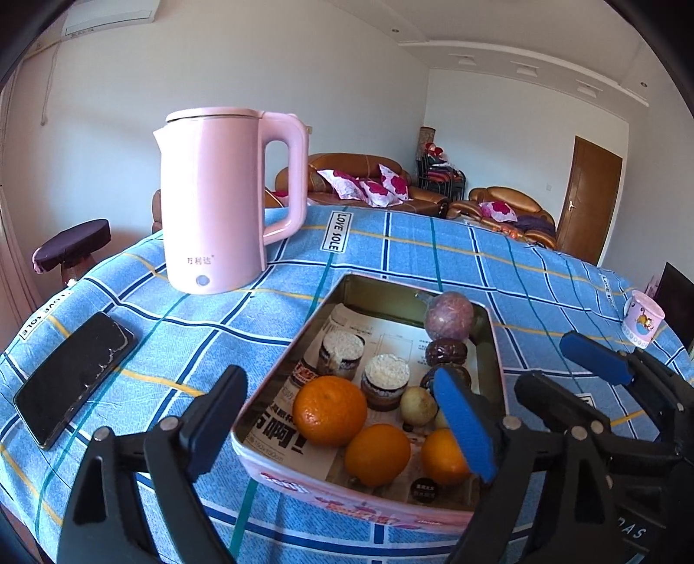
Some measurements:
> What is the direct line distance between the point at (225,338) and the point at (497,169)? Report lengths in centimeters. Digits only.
442.2
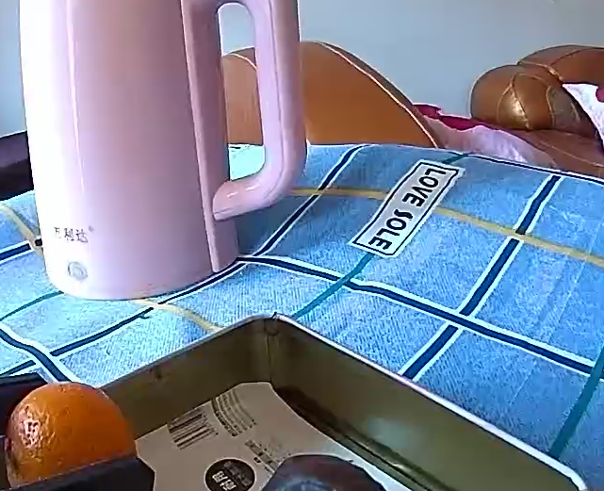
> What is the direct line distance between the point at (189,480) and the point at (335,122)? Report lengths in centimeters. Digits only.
95.5
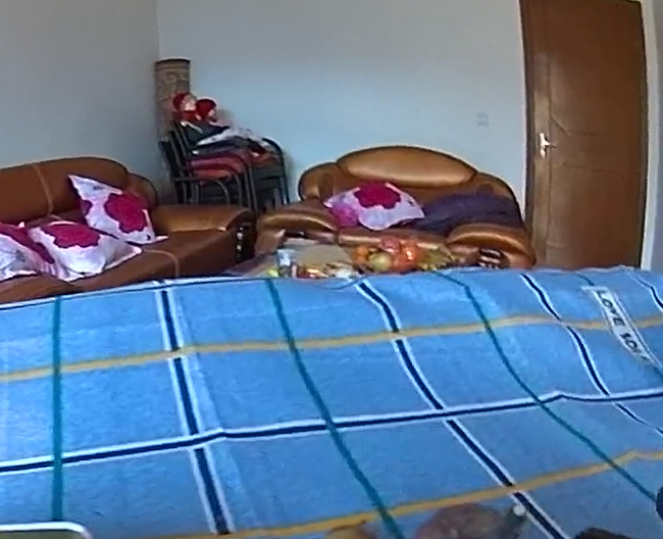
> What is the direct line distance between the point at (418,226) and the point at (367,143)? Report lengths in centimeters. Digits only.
105.8
